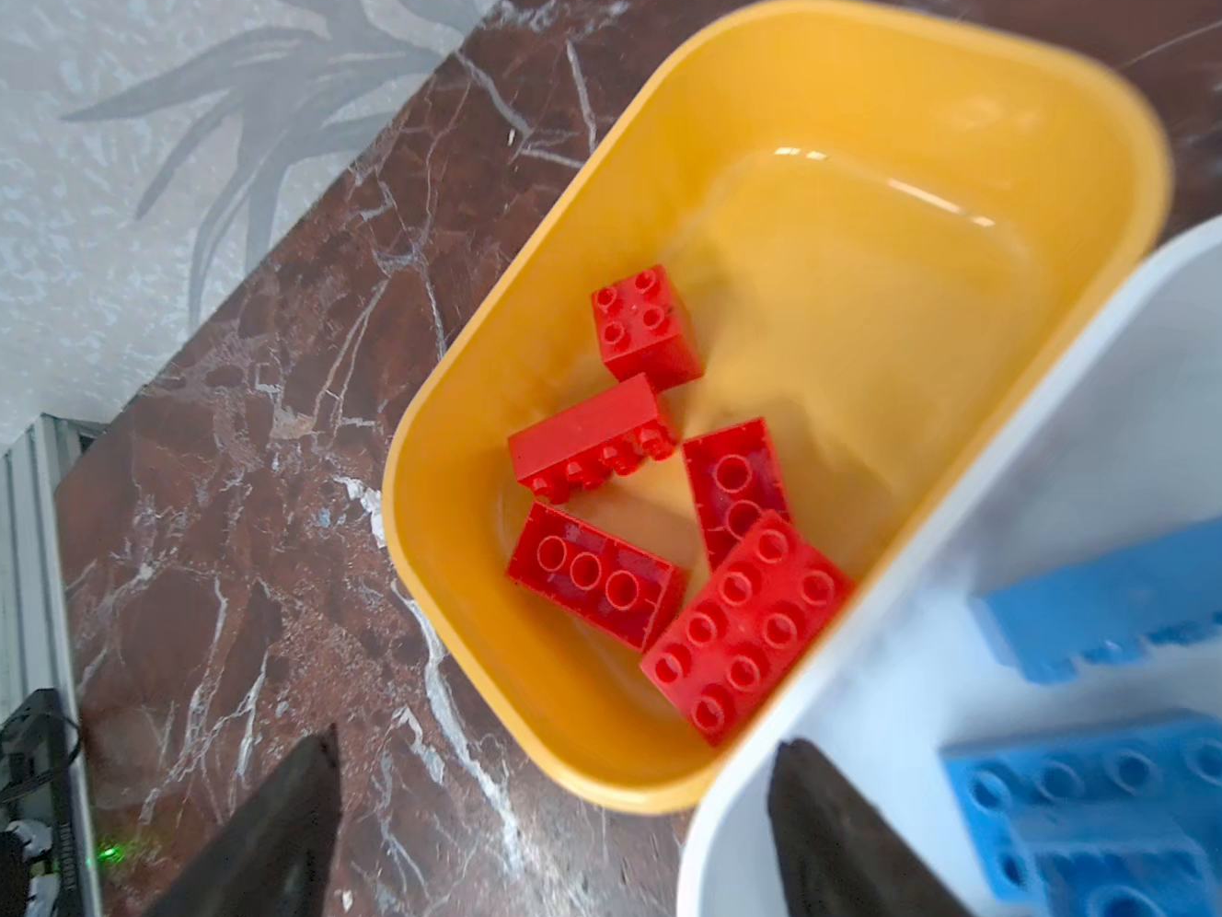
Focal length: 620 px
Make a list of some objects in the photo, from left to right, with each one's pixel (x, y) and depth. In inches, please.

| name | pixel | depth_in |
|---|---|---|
| red toy brick | [605, 434] | 9.5 |
| red toy brick | [630, 593] | 9.2 |
| red toy brick | [643, 327] | 9.3 |
| red toy brick | [734, 472] | 8.8 |
| red toy brick | [774, 593] | 7.3 |

